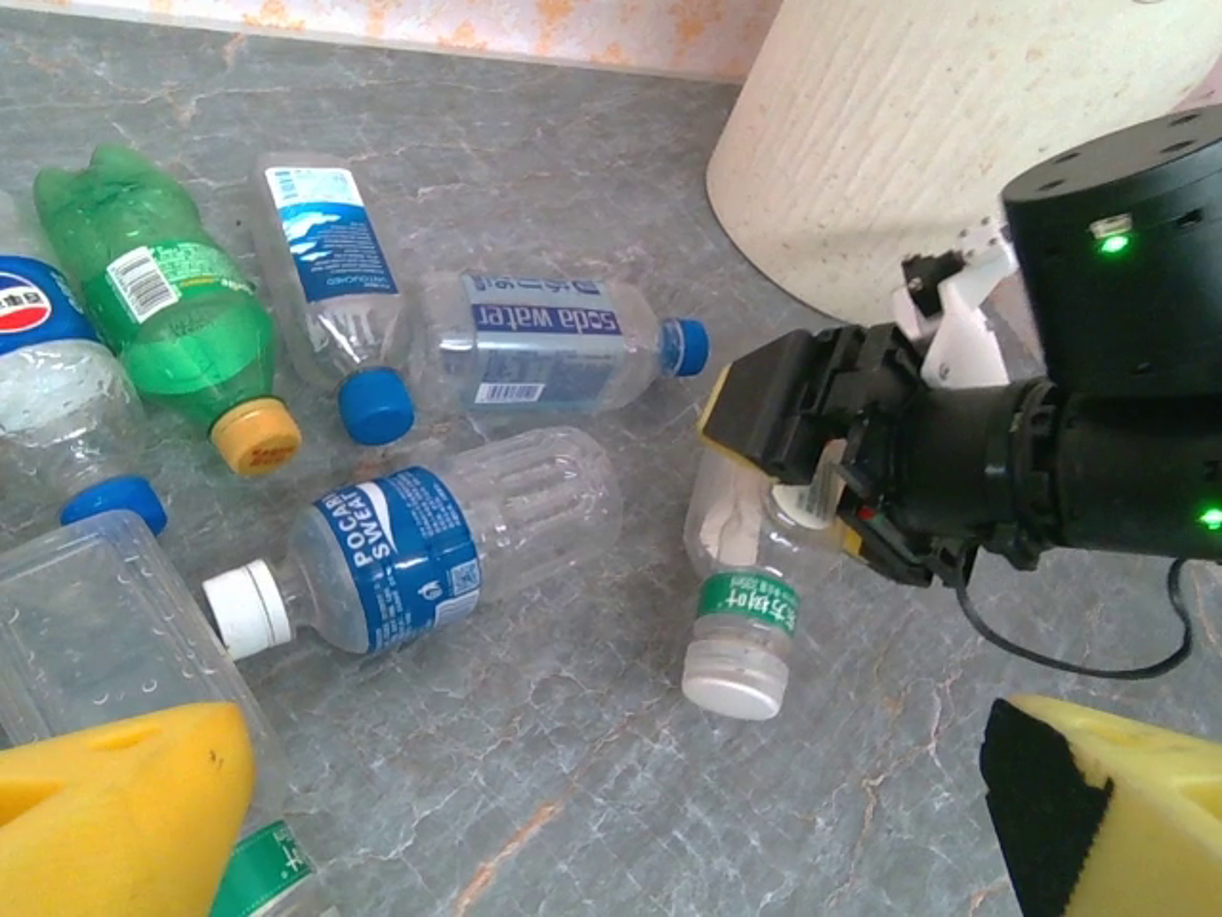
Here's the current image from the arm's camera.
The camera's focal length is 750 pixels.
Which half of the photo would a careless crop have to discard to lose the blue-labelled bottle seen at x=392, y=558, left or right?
Left
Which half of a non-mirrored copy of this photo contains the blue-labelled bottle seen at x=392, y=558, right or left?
Left
